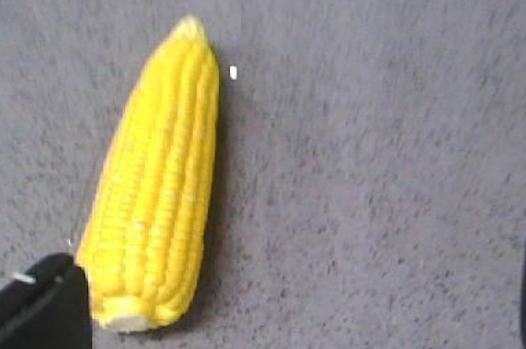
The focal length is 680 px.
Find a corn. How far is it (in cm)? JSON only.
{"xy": [141, 250], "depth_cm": 26.3}
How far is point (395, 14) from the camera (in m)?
0.426
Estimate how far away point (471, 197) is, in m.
0.331
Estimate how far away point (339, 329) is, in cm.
28.8
